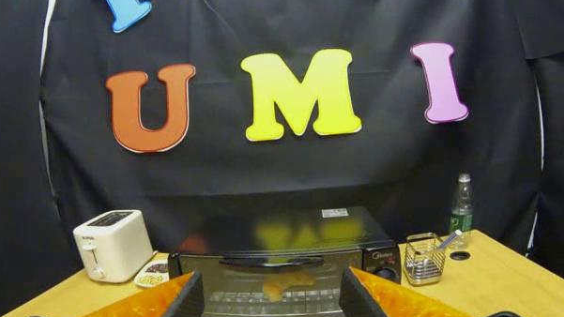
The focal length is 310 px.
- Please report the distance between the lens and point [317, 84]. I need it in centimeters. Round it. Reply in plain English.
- The depth is 86 cm.
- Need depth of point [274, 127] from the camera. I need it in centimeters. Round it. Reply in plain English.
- I'd estimate 87 cm.
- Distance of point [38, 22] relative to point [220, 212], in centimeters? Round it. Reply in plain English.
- Somewhere around 100 cm.
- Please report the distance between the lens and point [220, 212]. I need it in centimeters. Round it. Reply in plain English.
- Depth: 86 cm.
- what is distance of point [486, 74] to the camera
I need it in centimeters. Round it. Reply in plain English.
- Maybe 79 cm.
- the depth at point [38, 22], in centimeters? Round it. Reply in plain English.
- 68 cm, roughly.
